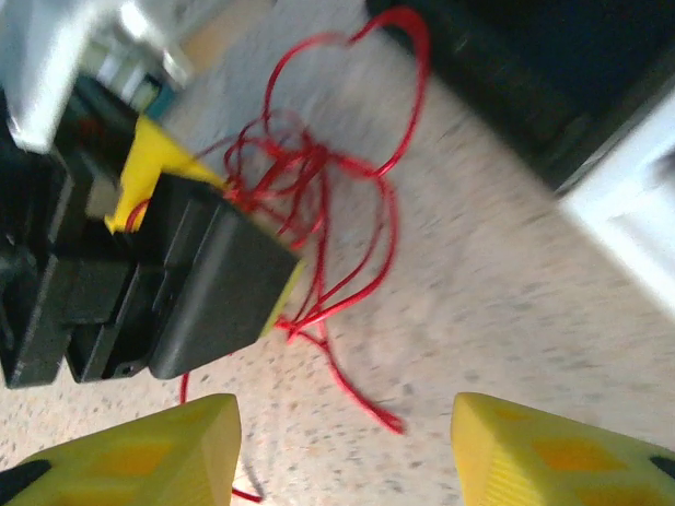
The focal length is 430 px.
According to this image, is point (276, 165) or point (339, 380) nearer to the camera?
point (339, 380)

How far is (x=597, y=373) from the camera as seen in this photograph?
0.526ft

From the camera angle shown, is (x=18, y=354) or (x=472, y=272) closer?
(x=18, y=354)

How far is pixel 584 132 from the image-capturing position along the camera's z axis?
0.447ft

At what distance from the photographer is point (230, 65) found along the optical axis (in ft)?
0.804

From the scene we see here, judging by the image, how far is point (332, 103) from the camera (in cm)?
22.0

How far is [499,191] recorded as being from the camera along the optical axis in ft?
0.611

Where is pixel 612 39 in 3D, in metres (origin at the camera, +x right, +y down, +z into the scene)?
(0.097, -0.075, 0.149)

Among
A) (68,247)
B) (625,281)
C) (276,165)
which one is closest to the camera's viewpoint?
(68,247)

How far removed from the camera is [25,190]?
10.6cm

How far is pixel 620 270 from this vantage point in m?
0.166

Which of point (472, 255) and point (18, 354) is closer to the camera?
point (18, 354)

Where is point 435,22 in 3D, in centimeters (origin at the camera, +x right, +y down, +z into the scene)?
(3.8, -9.0, 16.6)

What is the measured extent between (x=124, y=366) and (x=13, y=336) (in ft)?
0.096

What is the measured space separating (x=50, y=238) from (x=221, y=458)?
6.4cm

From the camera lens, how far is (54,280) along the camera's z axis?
3.86 inches

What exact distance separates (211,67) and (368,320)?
0.173 m

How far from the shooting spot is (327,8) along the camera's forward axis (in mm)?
235

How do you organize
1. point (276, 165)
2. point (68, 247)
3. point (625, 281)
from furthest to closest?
point (276, 165)
point (625, 281)
point (68, 247)

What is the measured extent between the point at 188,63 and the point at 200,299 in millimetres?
64

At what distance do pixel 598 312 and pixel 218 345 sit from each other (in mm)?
143

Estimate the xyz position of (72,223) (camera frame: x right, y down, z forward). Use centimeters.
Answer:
(-6.2, -0.7, 10.0)

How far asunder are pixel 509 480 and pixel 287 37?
9.41 inches
